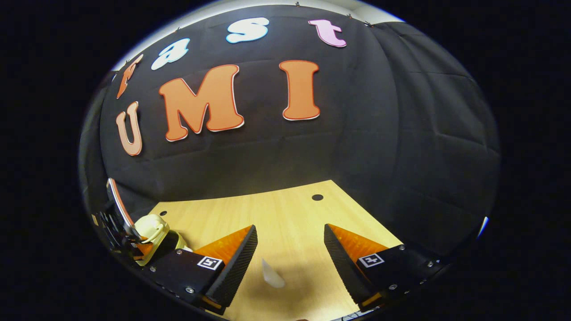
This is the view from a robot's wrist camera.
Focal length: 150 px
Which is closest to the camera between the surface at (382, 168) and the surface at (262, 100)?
surface at (262, 100)
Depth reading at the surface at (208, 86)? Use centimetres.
40.8
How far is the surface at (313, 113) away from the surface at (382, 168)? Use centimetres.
45.5
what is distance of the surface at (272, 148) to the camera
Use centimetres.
60.8
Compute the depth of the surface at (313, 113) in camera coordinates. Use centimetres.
57.1
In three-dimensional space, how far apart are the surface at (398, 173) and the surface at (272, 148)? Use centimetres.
62.8
